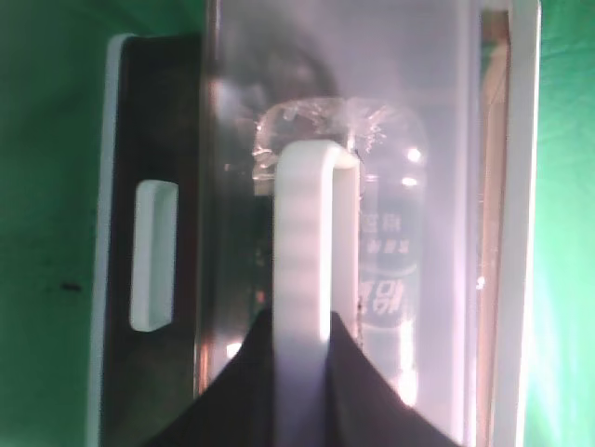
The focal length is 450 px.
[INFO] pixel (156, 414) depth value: 32.3 cm
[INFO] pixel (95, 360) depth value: 33.2 cm
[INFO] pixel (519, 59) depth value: 26.5 cm
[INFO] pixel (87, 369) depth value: 33.1 cm
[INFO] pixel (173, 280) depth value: 32.3 cm
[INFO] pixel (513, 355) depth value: 25.8 cm
